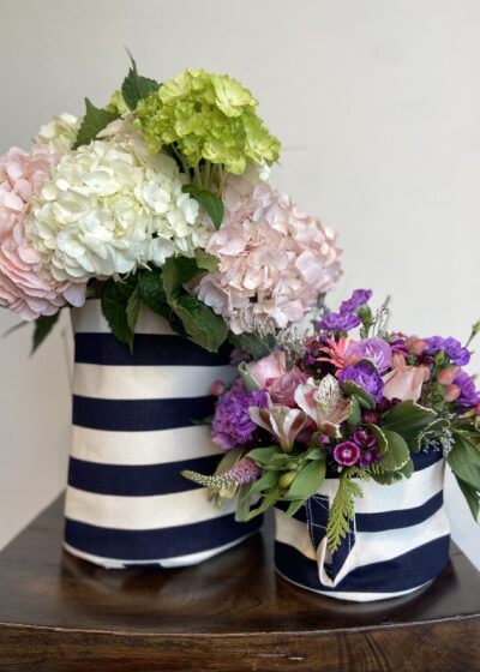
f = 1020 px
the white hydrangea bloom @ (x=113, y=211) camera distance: 93.8 cm
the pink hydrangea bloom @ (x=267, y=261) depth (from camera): 98.8 cm
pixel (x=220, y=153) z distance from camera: 94.3 cm
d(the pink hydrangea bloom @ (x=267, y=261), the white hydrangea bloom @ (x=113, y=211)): 15.6 cm
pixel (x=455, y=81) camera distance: 125.6 cm
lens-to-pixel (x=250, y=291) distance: 99.2 cm
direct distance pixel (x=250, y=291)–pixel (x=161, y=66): 47.8 cm
